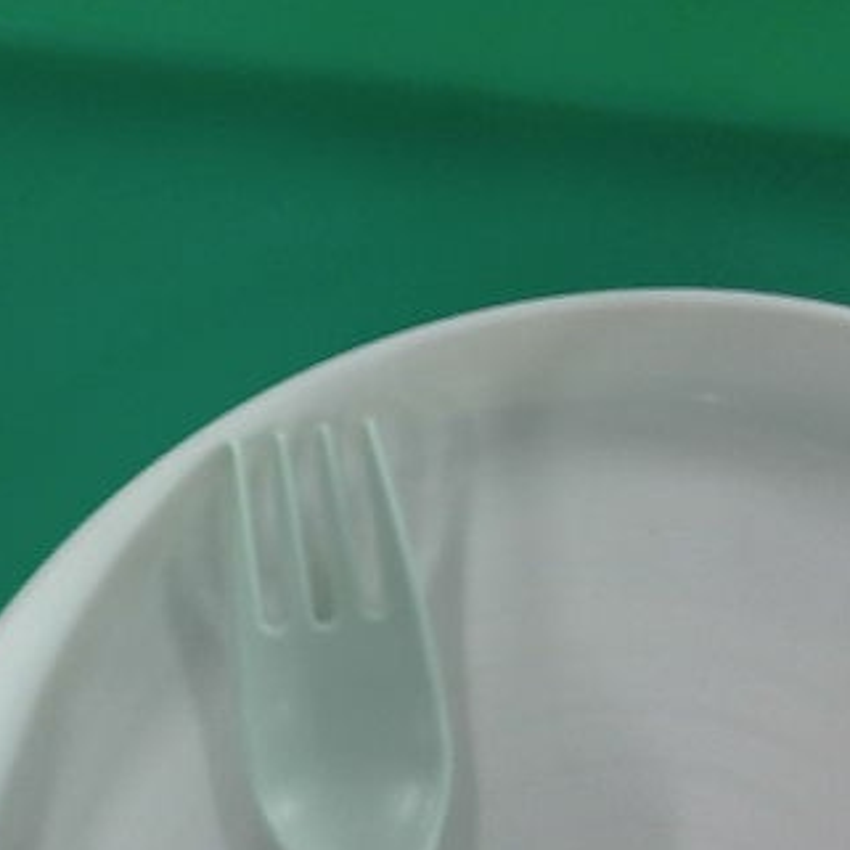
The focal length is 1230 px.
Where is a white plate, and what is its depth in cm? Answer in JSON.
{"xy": [790, 578], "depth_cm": 15.1}
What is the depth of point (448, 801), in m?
0.150
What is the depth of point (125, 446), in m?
0.156
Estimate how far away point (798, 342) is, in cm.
14.2
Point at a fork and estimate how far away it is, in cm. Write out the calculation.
Location: (342, 705)
Endpoints: (246, 766), (448, 737)
Span in pixels = sqrt((448 - 246)^2 + (766 - 737)^2) = 204 px
Real span ≈ 2.5 cm
Depth = focal length * real span / span in pixels = 1230 * 2.5 / 204 = 15.1 cm
